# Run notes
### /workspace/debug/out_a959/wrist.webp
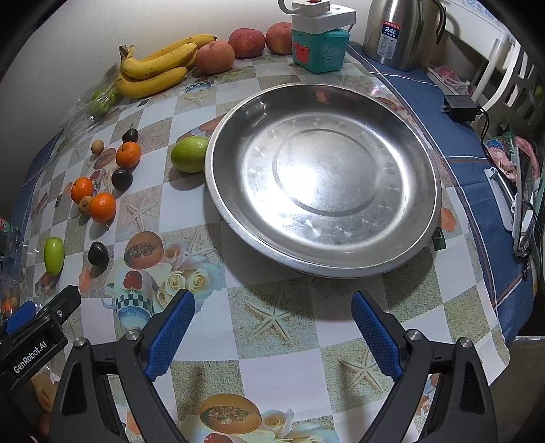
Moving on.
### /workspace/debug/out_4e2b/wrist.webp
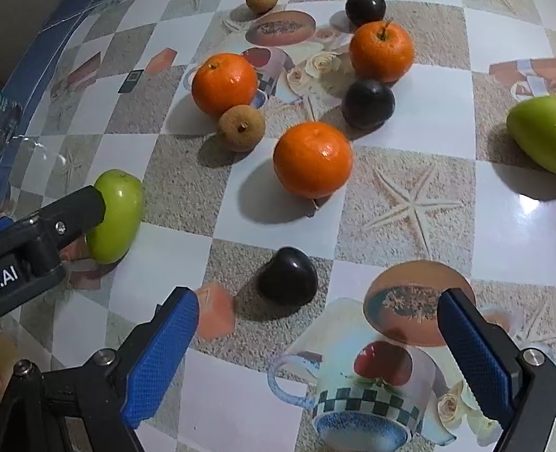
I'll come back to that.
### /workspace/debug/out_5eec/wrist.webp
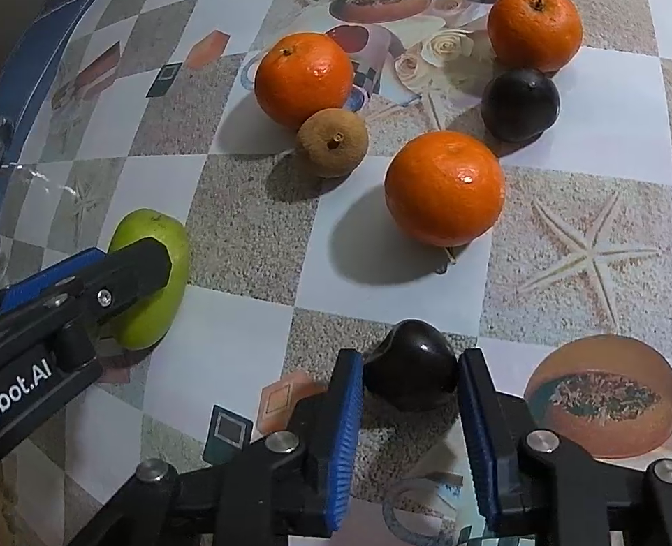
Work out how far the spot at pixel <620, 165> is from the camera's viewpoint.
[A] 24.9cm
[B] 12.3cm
[B] 12.3cm
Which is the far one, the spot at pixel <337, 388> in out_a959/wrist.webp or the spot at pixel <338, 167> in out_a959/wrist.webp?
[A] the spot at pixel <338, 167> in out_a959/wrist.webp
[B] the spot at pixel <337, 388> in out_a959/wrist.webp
[A] the spot at pixel <338, 167> in out_a959/wrist.webp
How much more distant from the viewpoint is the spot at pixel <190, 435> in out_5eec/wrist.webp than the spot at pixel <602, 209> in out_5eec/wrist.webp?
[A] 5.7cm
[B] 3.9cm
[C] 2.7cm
[B] 3.9cm
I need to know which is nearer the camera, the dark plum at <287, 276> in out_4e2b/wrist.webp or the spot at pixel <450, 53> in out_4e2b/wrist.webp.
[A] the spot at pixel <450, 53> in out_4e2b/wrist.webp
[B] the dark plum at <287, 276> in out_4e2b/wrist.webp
[B] the dark plum at <287, 276> in out_4e2b/wrist.webp
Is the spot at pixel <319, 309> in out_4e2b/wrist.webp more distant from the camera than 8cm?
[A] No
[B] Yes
[B] Yes
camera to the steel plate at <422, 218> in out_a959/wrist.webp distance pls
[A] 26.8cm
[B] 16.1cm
[B] 16.1cm
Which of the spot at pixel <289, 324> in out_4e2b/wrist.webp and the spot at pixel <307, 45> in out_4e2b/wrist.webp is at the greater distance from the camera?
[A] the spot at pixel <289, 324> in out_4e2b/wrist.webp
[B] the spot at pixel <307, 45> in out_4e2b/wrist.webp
[B] the spot at pixel <307, 45> in out_4e2b/wrist.webp
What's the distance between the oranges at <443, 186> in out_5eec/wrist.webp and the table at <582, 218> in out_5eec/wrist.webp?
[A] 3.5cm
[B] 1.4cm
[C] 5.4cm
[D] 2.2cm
[C] 5.4cm
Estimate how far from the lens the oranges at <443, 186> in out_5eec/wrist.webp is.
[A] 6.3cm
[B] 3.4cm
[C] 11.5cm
[C] 11.5cm
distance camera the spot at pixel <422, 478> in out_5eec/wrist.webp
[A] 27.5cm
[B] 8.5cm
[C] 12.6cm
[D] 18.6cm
[C] 12.6cm
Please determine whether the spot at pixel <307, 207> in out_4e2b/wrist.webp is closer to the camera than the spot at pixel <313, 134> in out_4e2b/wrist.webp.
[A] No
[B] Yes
[A] No
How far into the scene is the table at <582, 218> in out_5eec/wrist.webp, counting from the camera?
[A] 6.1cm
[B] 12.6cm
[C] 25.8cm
[B] 12.6cm
